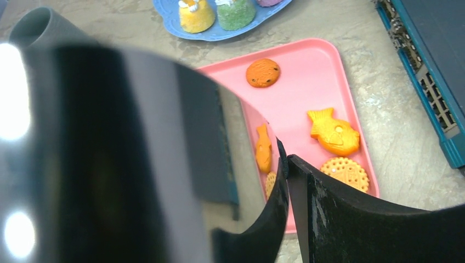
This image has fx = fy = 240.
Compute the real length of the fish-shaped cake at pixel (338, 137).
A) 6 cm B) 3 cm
A) 6 cm
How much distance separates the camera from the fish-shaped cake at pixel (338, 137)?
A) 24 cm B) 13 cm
A) 24 cm
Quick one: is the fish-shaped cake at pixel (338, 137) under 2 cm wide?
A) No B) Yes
A) No
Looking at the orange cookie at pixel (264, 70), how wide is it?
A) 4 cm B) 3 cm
A) 4 cm
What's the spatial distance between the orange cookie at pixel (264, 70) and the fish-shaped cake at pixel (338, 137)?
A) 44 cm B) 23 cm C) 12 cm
C) 12 cm
